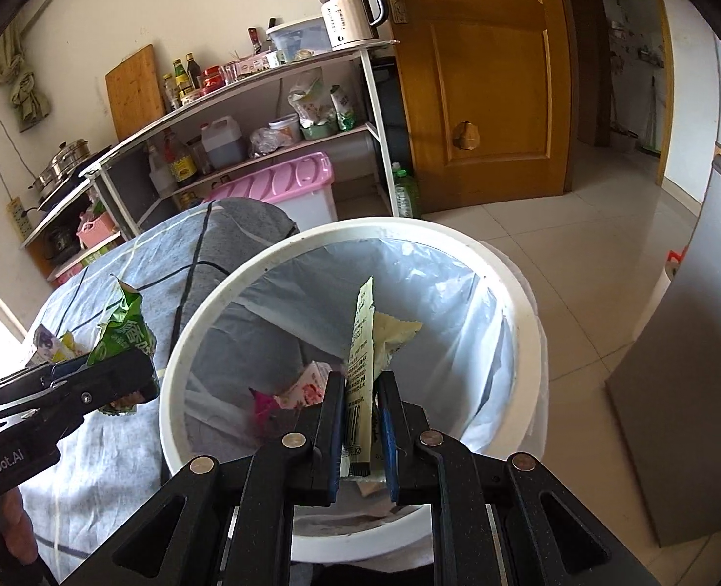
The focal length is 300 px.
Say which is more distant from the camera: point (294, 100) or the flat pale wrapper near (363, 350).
Point (294, 100) is further.

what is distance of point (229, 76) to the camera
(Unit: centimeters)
Maybe 88.0 centimeters.

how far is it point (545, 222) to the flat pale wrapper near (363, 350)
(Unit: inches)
roughly 49.5 inches

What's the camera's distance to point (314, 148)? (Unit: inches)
Point (314, 148) sits about 46.2 inches away.

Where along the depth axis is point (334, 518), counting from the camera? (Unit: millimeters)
Close to 139 millimeters.

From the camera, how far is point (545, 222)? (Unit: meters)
Depth: 1.058 meters.

